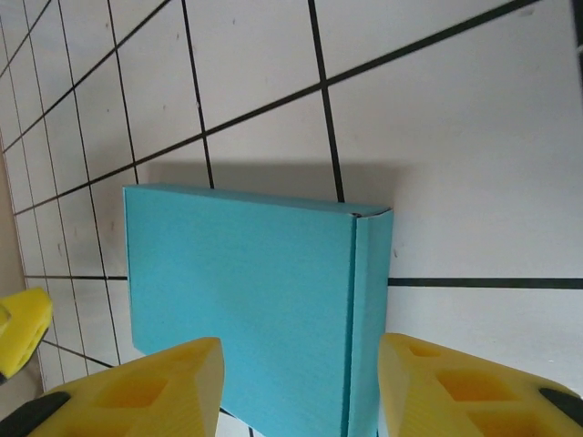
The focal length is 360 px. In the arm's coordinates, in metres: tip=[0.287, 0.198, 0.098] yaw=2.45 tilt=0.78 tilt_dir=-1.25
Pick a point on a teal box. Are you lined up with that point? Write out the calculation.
Teal box: at (280, 277)
Where the gripper would land if lowered vertically: (424, 285)
Offset right in the picture ≈ -0.059 m
Offset up in the picture ≈ 0.002 m
Picture right, in the arm's axes = (cos(yaw), sin(yaw)) = (cos(2.45), sin(2.45)) = (-0.770, 0.638)
Picture up, in the arm's axes = (-sin(yaw), cos(yaw)) = (-0.638, -0.770)
Move = offset right * picture right + offset up * picture up = -0.059 * (-0.770, 0.638) + 0.002 * (-0.638, -0.770) = (0.044, -0.039) m
Goal = tip + move = (0.287, 0.198) + (0.044, -0.039) = (0.331, 0.159) m
Length of the move = sqrt(0.044^2 + (-0.039)^2) = 0.059 m
Lined up (within 0.02 m)? 0.059 >= 0.02, so no
